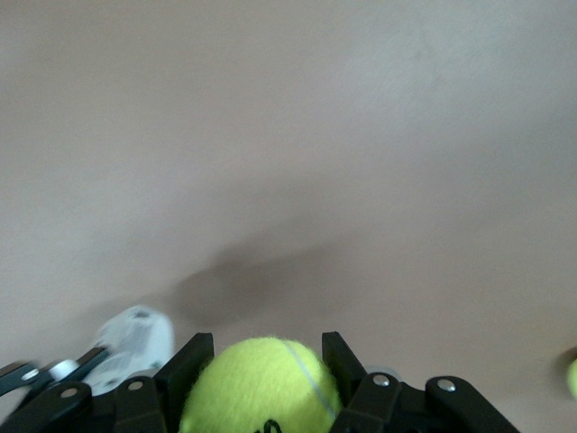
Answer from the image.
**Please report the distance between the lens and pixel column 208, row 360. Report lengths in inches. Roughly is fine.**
6

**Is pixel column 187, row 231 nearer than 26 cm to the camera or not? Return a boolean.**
false

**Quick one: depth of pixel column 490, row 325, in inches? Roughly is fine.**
16

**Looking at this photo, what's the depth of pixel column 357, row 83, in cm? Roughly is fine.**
35

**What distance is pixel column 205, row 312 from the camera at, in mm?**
424

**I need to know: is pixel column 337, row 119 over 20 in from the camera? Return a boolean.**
false

